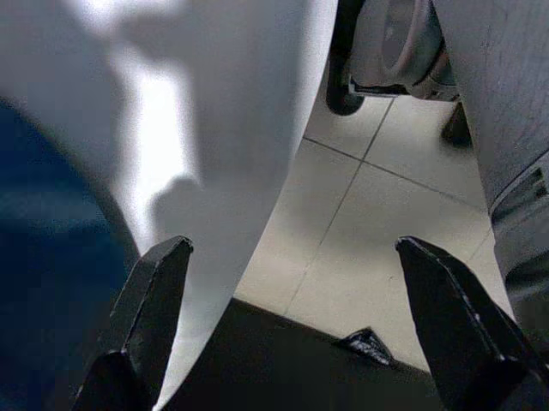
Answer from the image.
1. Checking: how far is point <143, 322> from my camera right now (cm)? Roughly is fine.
about 7cm
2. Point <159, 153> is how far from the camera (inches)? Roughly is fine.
about 7in
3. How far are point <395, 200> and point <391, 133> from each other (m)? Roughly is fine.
about 0.14m
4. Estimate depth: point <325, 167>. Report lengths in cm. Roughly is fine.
about 67cm
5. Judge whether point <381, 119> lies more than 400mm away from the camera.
yep
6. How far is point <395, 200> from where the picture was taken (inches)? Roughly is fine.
about 27in
